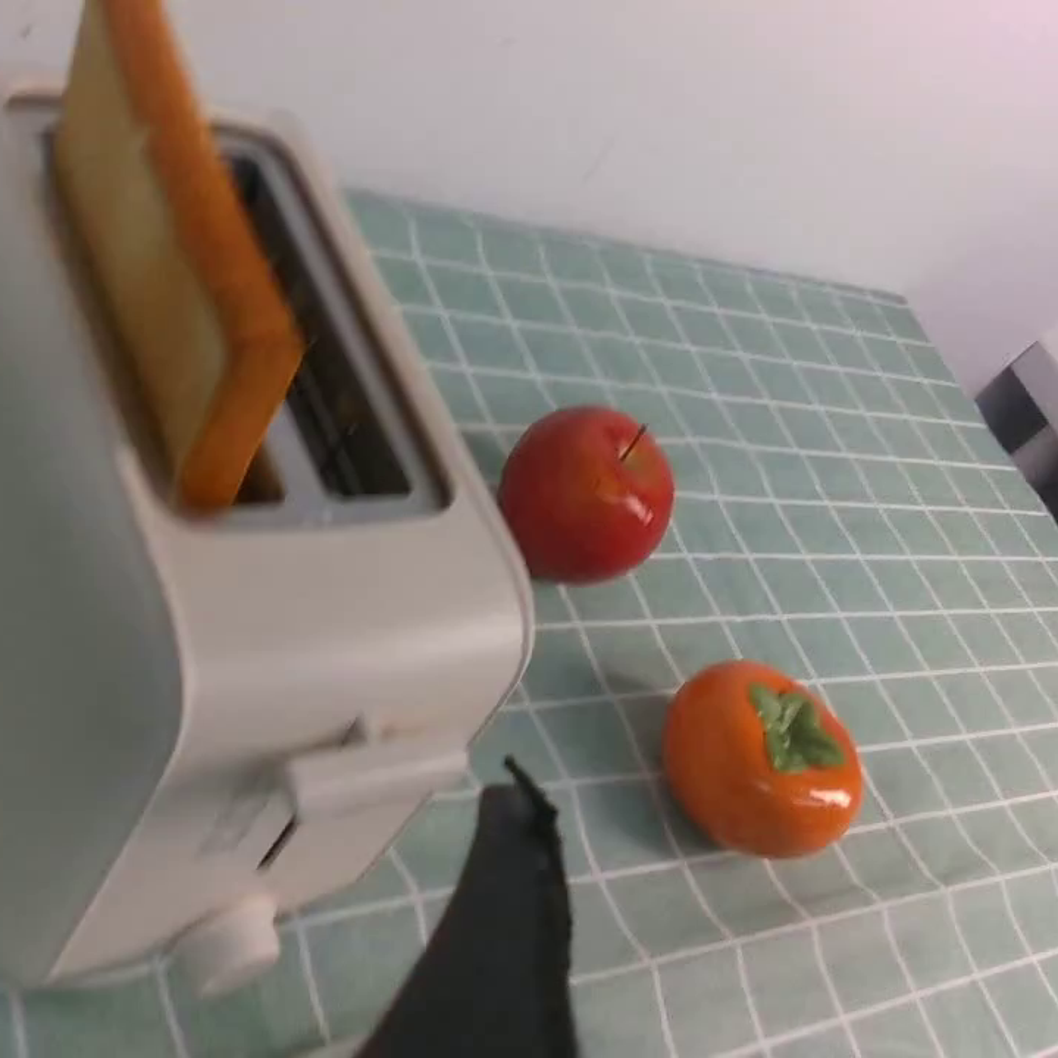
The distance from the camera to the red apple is 58.0 cm.
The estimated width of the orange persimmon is 8.9 cm.
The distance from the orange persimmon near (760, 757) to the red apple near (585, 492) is 13.4 cm.
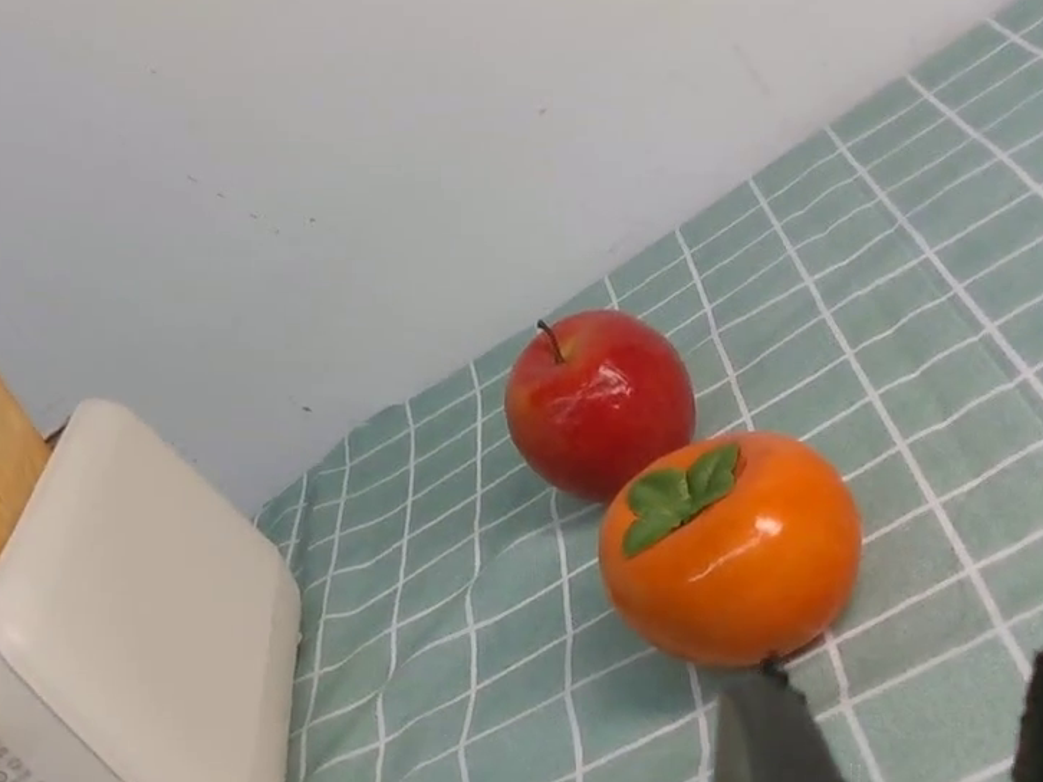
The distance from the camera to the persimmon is 39.7 cm.
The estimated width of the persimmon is 8.1 cm.
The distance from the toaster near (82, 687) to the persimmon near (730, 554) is 23.2 cm.
